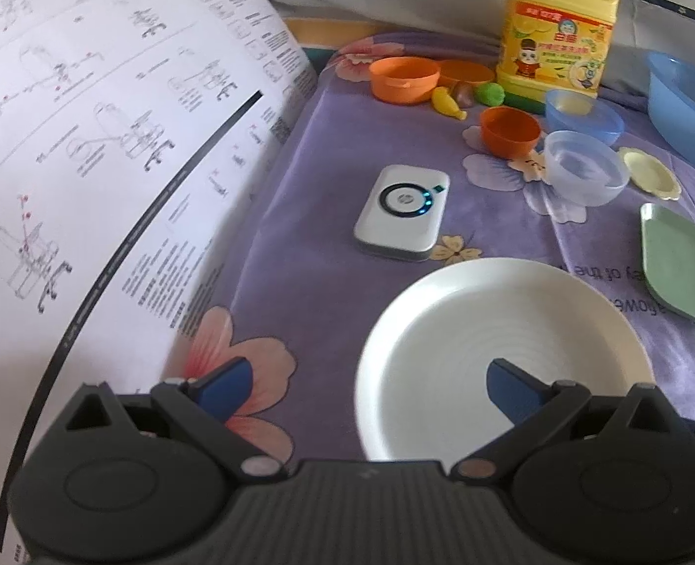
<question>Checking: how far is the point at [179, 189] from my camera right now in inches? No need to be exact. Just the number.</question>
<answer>12</answer>
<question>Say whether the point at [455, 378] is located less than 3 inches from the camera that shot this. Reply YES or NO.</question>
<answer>NO</answer>
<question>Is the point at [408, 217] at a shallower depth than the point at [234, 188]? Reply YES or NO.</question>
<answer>YES</answer>
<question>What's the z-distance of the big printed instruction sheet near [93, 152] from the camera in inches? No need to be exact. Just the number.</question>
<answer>9</answer>
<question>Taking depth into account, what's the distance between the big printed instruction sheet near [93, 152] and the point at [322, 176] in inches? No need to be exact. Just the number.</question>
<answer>8</answer>
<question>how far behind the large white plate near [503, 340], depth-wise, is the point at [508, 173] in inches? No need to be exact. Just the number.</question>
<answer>5</answer>
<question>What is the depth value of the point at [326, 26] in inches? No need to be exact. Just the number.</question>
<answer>20</answer>
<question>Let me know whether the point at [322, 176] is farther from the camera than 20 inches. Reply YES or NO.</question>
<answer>NO</answer>
